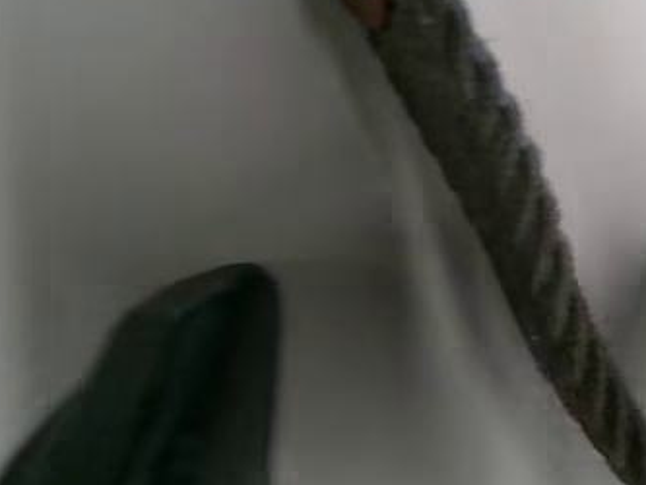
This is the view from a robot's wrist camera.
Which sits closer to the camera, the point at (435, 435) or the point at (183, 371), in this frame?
The point at (183, 371).
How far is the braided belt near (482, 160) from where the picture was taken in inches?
3.1 inches.
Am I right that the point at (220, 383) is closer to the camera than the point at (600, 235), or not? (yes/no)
Yes.
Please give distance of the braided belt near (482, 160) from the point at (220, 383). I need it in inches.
1.4 inches.
